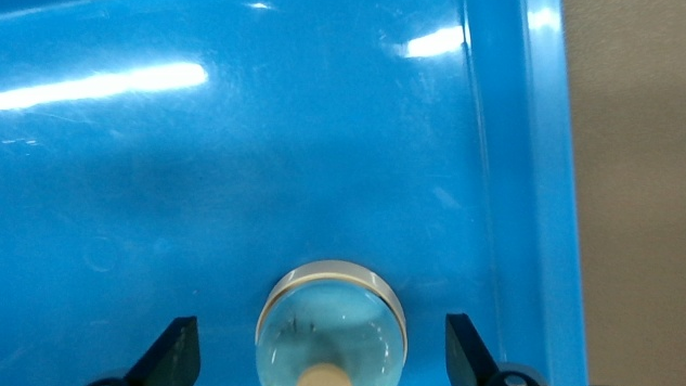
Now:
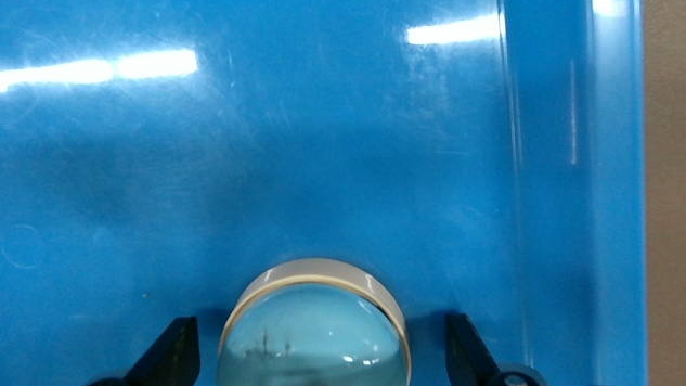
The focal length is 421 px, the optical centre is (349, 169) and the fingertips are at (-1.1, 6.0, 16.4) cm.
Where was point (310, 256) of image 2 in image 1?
[326, 257]
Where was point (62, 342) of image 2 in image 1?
[131, 332]
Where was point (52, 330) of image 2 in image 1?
[125, 323]
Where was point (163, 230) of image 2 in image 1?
[205, 235]
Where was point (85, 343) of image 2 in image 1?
[149, 332]
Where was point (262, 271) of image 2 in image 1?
[288, 270]
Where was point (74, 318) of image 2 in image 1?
[140, 313]
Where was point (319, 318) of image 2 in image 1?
[335, 306]
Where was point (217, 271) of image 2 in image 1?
[251, 271]
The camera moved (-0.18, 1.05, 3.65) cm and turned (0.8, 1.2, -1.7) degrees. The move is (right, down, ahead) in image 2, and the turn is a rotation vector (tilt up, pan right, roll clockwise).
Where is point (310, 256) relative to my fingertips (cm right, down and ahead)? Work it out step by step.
Same point in image 1: (326, 257)
Lens distortion: small
With the camera's turn undone = (326, 257) rotated by (-0.8, -1.2, 1.7) degrees = (314, 262)
Shift in y = 262 - 256 = 6 px, too small to triangulate
Depth by eye ≈ 14.5 cm
Right of the camera = (x - centre x) * depth / focal length = (310 - 349) * 14.5 / 421 = -1.3 cm
Down from the camera = (y - centre y) * depth / focal length = (256 - 169) * 14.5 / 421 = 3.0 cm
From the fingertips = (right, down, depth) - fingertips = (-1.3, 3.0, 14.5) - (-1.1, 6.0, 16.4) = (-0.2, -3.0, -1.9) cm
Is that point where the fingertips would close? no
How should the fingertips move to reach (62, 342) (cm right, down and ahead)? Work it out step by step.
Same point in image 1: (131, 332)
Lens distortion: small
With the camera's turn undone = (131, 332) rotated by (-0.8, -1.2, 1.7) degrees = (114, 334)
Shift in x = 114 - 62 = 52 px
Pixels from centre = 114 - 349 = -235 px
Depth = (focal length * move right - pixels from centre * move ahead) / shift = (421 * (-0.18) - (-235) * 3.65) / 52 = (-75.78 - (-857.75)) / 52 = 781.97 / 52 = 15.0 cm
Right of the camera ≈ -10.4 cm
Down from the camera ≈ 6.2 cm
From the fingertips = (right, down, depth) - fingertips = (-10.4, 6.2, 15.0) - (-1.1, 6.0, 16.4) = (-9.3, 0.2, -1.4) cm
Is that point where the fingertips would close? no
